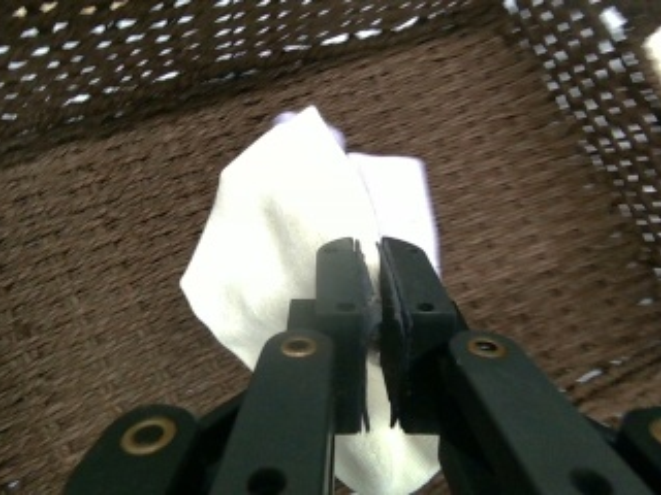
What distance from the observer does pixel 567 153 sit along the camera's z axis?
29.3 cm

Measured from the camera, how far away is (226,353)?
0.23 m

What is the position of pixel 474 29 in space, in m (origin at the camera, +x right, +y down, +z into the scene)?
(0.097, -0.147, 0.302)

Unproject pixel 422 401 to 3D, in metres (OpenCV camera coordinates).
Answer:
(0.017, 0.028, 0.081)

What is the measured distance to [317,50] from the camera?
0.27m

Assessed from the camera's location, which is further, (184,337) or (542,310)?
(542,310)

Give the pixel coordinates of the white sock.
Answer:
(300, 238)

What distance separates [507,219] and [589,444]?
23.9 cm

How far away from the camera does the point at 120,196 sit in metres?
0.24

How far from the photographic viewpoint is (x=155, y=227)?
0.24 meters

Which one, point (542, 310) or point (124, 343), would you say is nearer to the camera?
point (124, 343)

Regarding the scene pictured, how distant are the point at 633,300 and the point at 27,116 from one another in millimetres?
361

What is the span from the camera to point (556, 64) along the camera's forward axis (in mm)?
286

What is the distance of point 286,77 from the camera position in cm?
27.1

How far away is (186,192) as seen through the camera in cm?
24.5

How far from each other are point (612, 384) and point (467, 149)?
0.16 meters

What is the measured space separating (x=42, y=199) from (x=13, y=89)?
0.05 m

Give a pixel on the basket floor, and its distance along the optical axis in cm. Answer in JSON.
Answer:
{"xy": [73, 269], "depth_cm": 22.7}

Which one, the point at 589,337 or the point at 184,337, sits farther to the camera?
the point at 589,337
